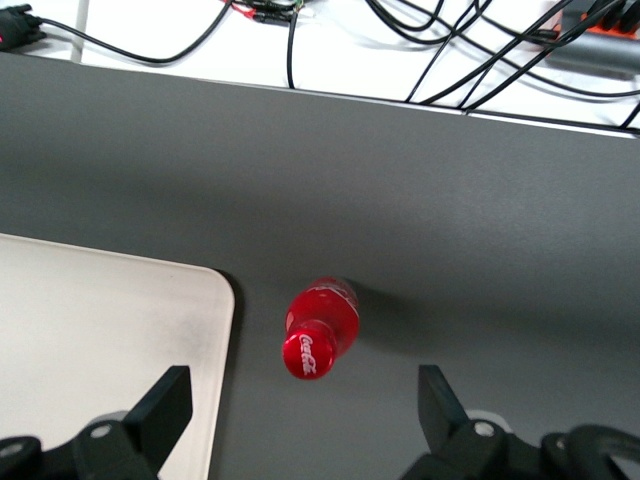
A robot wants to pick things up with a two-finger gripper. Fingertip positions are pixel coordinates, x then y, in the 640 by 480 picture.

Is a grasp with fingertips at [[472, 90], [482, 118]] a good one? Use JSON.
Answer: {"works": false, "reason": "finger_hits_object"}

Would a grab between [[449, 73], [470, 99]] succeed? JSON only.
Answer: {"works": true}

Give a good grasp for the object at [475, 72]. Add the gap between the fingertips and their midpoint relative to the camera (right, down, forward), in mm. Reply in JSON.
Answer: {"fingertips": [[451, 74], [464, 101]], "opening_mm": 29, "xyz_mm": [125, -144, 361]}

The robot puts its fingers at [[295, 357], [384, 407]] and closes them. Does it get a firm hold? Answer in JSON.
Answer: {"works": false, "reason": "finger_hits_object"}

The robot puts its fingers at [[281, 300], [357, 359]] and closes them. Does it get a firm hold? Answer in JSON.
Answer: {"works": true}

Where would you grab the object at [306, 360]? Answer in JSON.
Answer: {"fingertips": [[275, 316], [358, 343]]}

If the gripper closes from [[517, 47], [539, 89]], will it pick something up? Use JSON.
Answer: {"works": true}

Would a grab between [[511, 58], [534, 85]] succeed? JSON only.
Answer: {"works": true}

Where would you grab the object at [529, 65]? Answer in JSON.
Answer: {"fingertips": [[510, 62], [528, 86]]}

